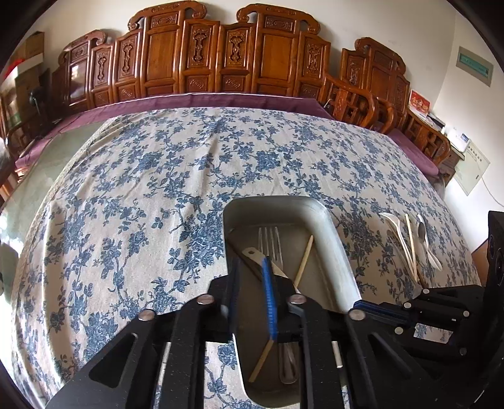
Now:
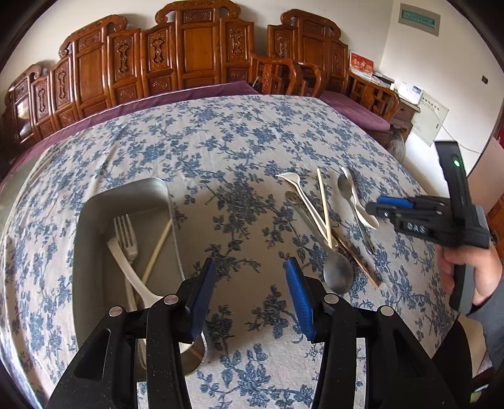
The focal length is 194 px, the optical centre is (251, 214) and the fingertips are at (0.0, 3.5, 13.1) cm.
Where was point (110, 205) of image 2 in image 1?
[248, 211]
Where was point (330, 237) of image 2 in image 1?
[416, 273]
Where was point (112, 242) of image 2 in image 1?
[252, 252]
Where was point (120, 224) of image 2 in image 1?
[266, 236]
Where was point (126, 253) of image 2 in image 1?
[276, 265]
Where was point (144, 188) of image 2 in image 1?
[293, 204]
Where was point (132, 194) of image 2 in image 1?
[278, 206]
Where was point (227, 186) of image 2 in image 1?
[347, 216]
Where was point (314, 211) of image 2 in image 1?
[407, 251]
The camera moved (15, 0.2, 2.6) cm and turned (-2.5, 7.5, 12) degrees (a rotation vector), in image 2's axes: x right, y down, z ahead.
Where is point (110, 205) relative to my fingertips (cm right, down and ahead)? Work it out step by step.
Match in image 1: (248, 211)
Lens distortion: too large to triangulate
Estimated depth ≈ 20.2 cm
Right of the camera ≈ -18.3 cm
Down from the camera ≈ -1.1 cm
Offset = (right, down, depth) − fingertips = (-18.3, -1.1, 20.2) − (0.0, 3.5, 13.1) = (-18.3, -4.6, 7.1) cm
Would the fingertips close on that exact spot? no
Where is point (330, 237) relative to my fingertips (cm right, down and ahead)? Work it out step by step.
Match in image 1: (416, 273)
Lens distortion: too large to triangulate
Estimated depth ≈ 23.4 cm
Right of the camera ≈ 10.1 cm
Down from the camera ≈ 3.0 cm
Offset = (right, down, depth) − fingertips = (10.1, 3.0, 23.4) − (0.0, 3.5, 13.1) = (10.1, -0.5, 10.3) cm
Would the fingertips close on that exact spot? no
